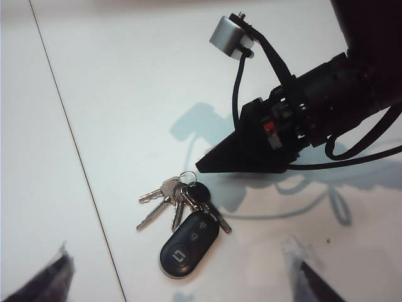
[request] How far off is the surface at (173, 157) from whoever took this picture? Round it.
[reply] Roughly 33 cm
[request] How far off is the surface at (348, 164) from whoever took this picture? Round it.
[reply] Roughly 35 cm
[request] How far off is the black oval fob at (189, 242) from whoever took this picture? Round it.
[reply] Roughly 27 cm
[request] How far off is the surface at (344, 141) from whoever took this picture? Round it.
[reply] Roughly 38 cm
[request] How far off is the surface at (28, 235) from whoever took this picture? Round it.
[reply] Roughly 26 cm
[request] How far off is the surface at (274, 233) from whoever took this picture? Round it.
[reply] Roughly 30 cm
